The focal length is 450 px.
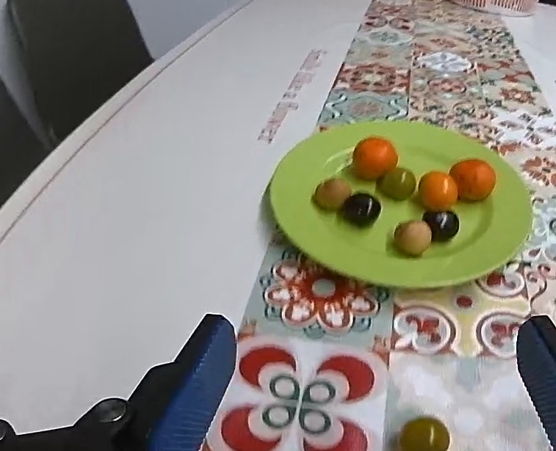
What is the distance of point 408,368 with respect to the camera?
0.258 meters

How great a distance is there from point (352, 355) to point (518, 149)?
306 mm

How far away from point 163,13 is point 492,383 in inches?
60.20

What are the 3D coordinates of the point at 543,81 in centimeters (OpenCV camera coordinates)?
(38.5, -21.4, 55.8)

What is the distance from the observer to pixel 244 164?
1.423 feet

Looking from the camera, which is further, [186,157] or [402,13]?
[402,13]

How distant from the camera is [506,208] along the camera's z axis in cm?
33.5

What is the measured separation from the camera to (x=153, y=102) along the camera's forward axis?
0.557 m

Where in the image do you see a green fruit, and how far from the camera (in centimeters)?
(424, 438), 20.3 centimeters

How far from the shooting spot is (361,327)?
28.5 cm

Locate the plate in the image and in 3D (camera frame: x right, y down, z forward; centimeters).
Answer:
(323, 248), at (3.2, 1.6, 31.9)

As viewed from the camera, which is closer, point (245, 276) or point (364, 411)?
point (364, 411)

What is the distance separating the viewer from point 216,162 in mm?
439

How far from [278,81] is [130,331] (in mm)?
393

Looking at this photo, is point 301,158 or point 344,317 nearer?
point 344,317

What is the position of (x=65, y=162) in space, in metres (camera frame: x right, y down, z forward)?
(-0.242, -0.065, 0.463)

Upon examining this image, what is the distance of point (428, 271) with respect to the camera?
292 mm

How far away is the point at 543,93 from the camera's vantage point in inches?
20.75

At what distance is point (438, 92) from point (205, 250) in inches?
14.39
